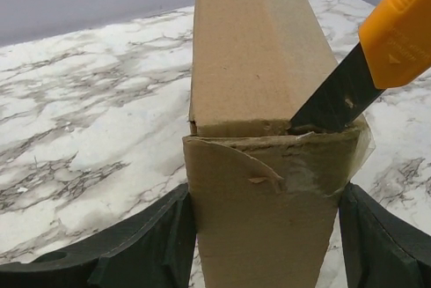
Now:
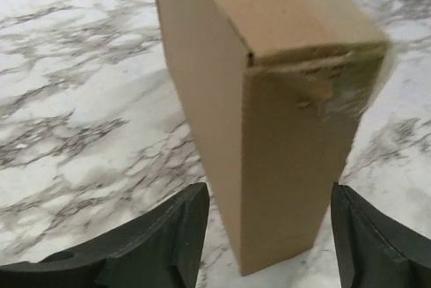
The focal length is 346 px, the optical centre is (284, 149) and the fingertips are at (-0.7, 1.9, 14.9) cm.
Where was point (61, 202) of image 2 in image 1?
[55, 247]
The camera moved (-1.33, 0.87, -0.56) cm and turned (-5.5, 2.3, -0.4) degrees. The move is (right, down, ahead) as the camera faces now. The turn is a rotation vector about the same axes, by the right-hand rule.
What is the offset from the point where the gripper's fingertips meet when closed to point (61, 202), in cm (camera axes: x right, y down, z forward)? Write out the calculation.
Same point in image 1: (55, 247)
Lens distortion: small
Corrected for the turn = (55, 247) rotated by (5.5, -2.3, 0.4) degrees = (39, 213)
Parallax in x = 39 − 61 = -22 px
Pixels from centre = 39 − 284 = -245 px
Depth = (focal length × move right − pixels from centre × move ahead) ÷ parallax = (346 × (-1.33) − (-245) × (-0.56)) ÷ (-22) = (-460.18 − 137.2) ÷ (-22) = -597.38 ÷ (-22) = 27.2 cm
Right of the camera ≈ -17.8 cm
Down from the camera ≈ 4.2 cm
Offset = (right, down, depth) − fingertips = (-17.8, 4.2, 27.2) − (-0.7, 1.9, 14.9) = (-17.1, 2.3, 12.3) cm
Is that point where the fingertips would close? no
